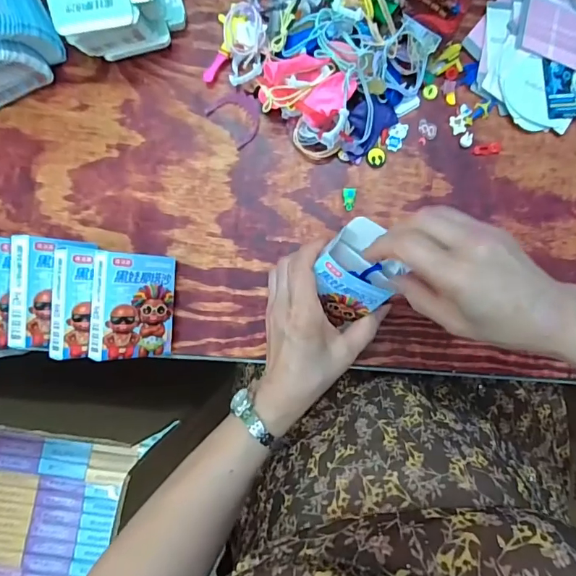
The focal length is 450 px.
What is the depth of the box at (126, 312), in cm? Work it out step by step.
Endpoints: (132, 253), (132, 358)
Actual size ≈ 9.4 cm
Apparent size = 358 − 253 = 105 px
Depth = focal length × actual size ÷ apparent size = 450 × 9.4 ÷ 105 = 40.3 cm
